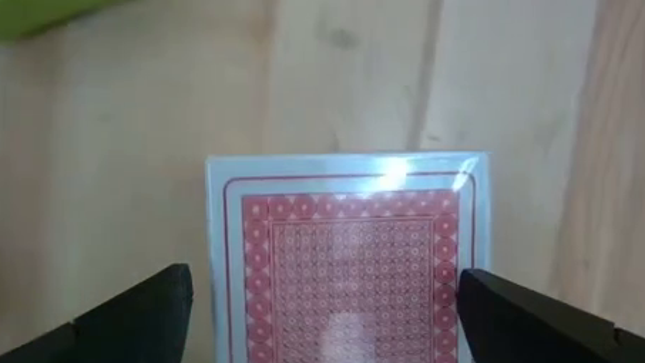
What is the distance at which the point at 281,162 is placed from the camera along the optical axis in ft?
0.337

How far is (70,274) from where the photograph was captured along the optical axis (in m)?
0.114

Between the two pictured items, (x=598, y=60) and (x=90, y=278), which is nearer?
(x=90, y=278)

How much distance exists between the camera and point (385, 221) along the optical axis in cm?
10.6

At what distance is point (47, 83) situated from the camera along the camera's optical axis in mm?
113

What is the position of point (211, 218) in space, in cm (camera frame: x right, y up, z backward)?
(-2.4, -0.8, -10.0)

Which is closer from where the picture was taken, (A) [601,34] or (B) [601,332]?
(B) [601,332]

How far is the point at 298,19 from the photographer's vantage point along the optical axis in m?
0.124

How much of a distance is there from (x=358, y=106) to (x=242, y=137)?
0.105 ft

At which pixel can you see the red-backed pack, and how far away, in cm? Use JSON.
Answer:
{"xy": [348, 303], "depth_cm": 10.5}

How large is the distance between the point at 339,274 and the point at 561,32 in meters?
0.093

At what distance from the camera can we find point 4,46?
0.365 feet

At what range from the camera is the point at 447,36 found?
13.0 cm

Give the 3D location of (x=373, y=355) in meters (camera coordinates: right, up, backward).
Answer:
(0.012, -0.040, -0.106)

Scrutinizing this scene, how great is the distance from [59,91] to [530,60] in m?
0.126

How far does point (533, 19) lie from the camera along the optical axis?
134mm

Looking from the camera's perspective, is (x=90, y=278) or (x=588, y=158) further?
(x=588, y=158)

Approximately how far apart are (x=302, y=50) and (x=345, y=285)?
0.062 m
